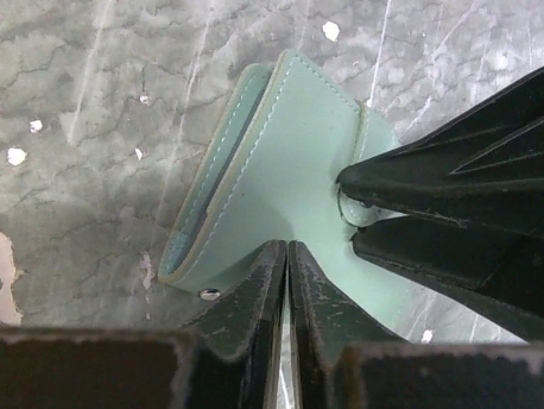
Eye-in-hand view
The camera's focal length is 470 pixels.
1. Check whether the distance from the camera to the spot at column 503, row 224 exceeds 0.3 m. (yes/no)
No
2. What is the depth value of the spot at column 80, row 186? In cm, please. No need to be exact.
13 cm
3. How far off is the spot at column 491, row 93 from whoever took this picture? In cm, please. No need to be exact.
24 cm
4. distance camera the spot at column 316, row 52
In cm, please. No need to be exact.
17 cm
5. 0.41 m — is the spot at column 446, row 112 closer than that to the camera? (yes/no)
Yes
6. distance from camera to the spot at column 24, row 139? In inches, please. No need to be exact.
5 in
